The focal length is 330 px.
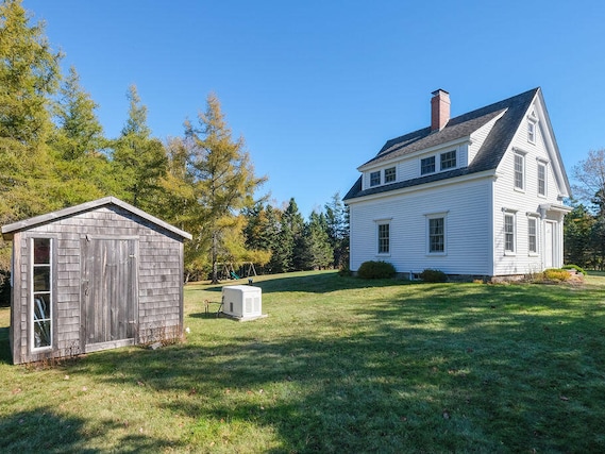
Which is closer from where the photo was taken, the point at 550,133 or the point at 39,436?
the point at 39,436

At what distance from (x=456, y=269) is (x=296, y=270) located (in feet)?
101

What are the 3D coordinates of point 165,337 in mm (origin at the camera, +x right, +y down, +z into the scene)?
(-3210, 2581, 7628)

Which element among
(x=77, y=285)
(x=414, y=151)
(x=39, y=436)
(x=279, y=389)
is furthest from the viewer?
(x=414, y=151)

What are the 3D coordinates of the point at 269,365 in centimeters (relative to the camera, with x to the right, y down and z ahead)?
(-59, 243, 578)

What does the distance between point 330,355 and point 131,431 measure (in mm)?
3485

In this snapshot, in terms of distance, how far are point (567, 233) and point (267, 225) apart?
37.6 m

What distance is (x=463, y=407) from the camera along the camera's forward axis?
415 centimetres

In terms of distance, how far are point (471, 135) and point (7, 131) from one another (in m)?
19.9

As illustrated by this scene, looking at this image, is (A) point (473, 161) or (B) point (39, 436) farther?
(A) point (473, 161)

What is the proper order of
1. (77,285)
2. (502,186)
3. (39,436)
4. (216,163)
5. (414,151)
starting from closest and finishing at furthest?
(39,436) < (77,285) < (502,186) < (414,151) < (216,163)

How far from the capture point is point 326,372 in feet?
17.5

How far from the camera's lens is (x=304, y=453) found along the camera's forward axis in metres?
3.29

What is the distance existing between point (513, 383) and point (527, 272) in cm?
1321

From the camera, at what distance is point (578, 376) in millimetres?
4920

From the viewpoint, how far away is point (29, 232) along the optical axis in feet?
20.4

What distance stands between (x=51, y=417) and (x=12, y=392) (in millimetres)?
1500

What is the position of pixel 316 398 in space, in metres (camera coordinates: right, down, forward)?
(0.18, 2.31, 4.45)

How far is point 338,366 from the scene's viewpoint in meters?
5.61

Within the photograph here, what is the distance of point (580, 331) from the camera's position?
23.2ft

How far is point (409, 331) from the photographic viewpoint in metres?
7.58

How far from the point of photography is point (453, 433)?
3.61 m

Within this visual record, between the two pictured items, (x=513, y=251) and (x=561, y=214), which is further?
(x=561, y=214)
